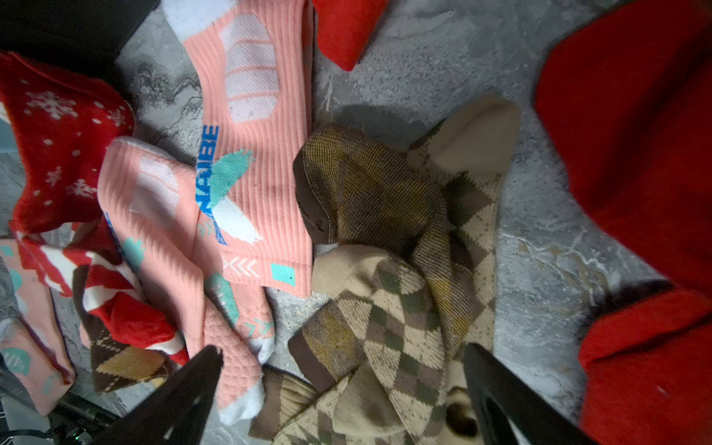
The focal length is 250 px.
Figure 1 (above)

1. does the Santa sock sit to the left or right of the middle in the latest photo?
Left.
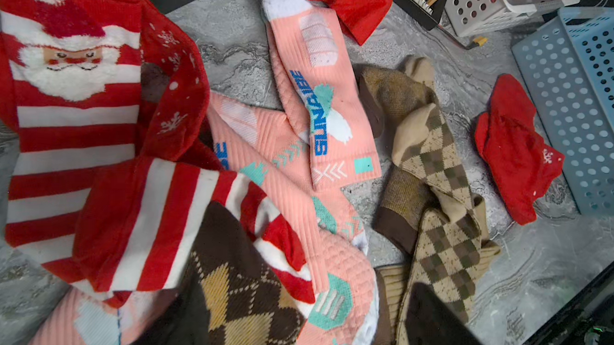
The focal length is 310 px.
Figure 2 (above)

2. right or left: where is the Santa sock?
Right.
